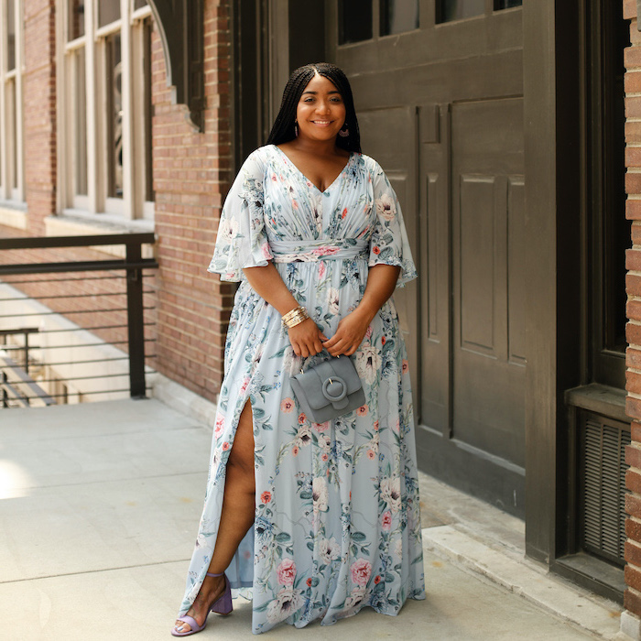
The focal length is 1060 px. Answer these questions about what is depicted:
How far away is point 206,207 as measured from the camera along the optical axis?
683 centimetres

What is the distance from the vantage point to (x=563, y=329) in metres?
3.81

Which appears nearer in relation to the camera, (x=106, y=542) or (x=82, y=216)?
(x=106, y=542)

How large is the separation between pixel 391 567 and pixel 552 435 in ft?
2.52

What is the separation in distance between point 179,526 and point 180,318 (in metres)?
2.91

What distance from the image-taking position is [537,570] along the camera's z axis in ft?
13.1

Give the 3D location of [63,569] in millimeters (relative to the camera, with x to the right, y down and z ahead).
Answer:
(-1012, 979, 4191)

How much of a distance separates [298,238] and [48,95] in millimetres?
9163

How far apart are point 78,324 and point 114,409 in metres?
3.63

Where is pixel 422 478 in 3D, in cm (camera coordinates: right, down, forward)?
(51, 80, 536)

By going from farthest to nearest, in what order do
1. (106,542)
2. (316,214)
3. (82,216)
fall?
(82,216) → (106,542) → (316,214)

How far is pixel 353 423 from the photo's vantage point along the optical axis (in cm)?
353

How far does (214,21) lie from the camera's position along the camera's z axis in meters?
6.52

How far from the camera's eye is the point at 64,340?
36.2ft

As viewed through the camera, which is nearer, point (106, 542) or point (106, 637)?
point (106, 637)

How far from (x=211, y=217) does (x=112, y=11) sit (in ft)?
12.6

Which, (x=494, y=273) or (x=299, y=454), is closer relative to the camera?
(x=299, y=454)

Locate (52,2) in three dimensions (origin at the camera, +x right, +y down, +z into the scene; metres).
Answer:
(-2.90, -3.44, 11.50)

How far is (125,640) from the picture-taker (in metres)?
3.48

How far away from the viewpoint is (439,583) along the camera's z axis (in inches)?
157

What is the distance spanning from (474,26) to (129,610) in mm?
2891

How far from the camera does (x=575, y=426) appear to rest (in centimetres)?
385

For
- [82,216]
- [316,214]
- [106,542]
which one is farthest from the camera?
[82,216]
